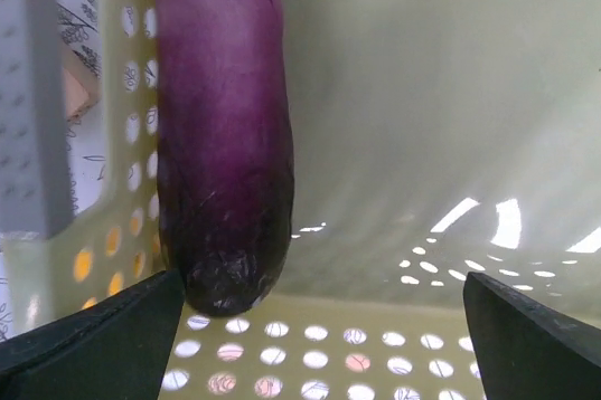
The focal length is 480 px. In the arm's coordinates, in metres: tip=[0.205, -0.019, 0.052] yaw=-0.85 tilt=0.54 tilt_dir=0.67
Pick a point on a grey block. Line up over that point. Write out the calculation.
Grey block: pixel (20, 93)
Where the gripper would land: (318, 231)
Gap right in the picture ≈ -0.061 m
Gap up in the picture ≈ 0.059 m
Picture right, in the arm's axes = (cos(yaw), sin(yaw)) = (cos(-0.85), sin(-0.85)) = (0.660, -0.751)
Picture up, in the arm's axes = (-sin(yaw), cos(yaw)) = (0.751, 0.660)
Move = gap right * picture right + gap up * picture up = -0.061 * (0.660, -0.751) + 0.059 * (0.751, 0.660) = (0.004, 0.085) m
New position = tip + move = (0.205, -0.019) + (0.004, 0.085) = (0.209, 0.066) m
Distance to move = sqrt(0.004^2 + 0.085^2) = 0.085 m
Lined up already (within 0.02 m)? 0.085 >= 0.02, so no
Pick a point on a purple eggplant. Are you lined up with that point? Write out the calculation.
Purple eggplant: pixel (226, 150)
Where the gripper would land: (318, 231)
Gap right in the picture ≈ -0.027 m
Gap up in the picture ≈ 0.040 m
Picture right, in the arm's axes = (cos(yaw), sin(yaw)) = (cos(-0.85), sin(-0.85)) = (0.660, -0.751)
Picture up, in the arm's axes = (-sin(yaw), cos(yaw)) = (0.751, 0.660)
Move = gap right * picture right + gap up * picture up = -0.027 * (0.660, -0.751) + 0.040 * (0.751, 0.660) = (0.012, 0.047) m
New position = tip + move = (0.205, -0.019) + (0.012, 0.047) = (0.217, 0.028) m
Distance to move = sqrt(0.012^2 + 0.047^2) = 0.049 m
Lined up (within 0.02 m)? 0.049 >= 0.02, so no
